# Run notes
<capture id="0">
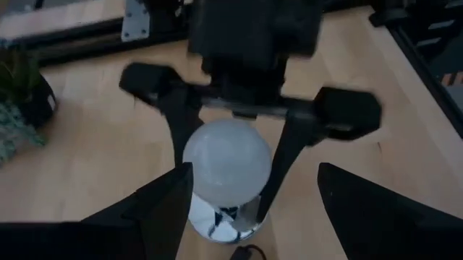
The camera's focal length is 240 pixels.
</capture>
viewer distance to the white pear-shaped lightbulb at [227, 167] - 13.7 cm.
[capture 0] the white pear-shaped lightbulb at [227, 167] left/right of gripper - Left.
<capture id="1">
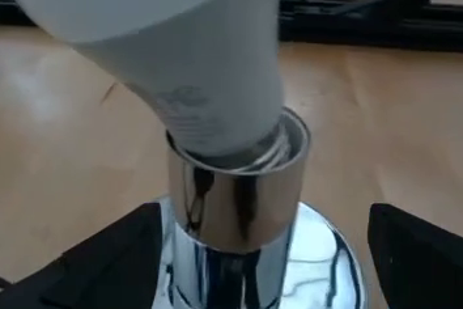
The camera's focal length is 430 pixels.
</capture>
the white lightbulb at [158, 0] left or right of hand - Left.
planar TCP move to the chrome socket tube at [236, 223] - 0.7 cm left and 0.1 cm down.
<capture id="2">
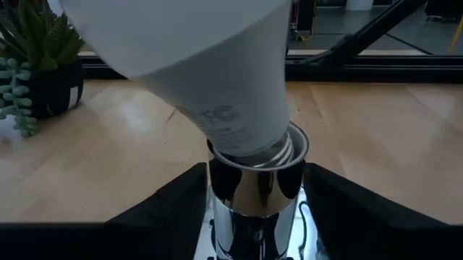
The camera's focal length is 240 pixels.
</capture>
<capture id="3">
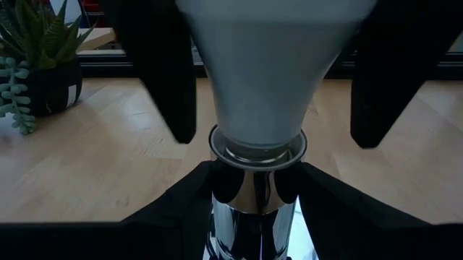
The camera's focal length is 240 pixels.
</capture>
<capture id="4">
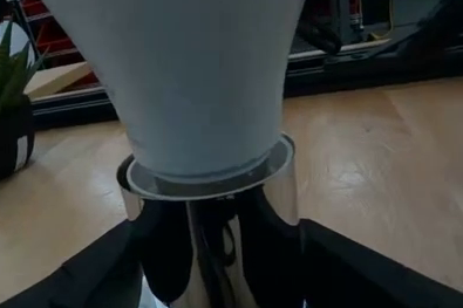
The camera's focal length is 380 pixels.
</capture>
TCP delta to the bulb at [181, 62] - 1.0 cm left, 5.1 cm up and 3.2 cm back.
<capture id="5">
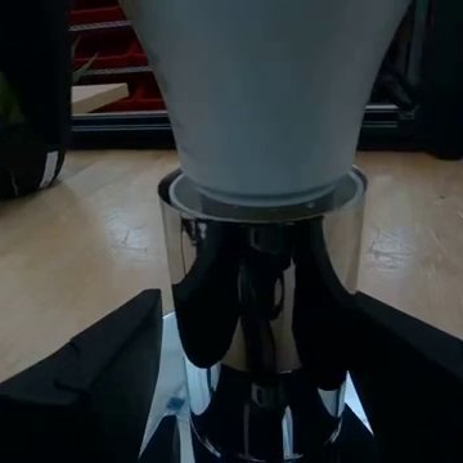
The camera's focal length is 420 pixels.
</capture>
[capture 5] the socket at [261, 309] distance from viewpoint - 8.0 cm.
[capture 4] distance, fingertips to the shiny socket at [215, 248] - 3.2 cm.
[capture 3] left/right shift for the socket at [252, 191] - 0.3 cm left.
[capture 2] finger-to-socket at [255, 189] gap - 2.4 cm.
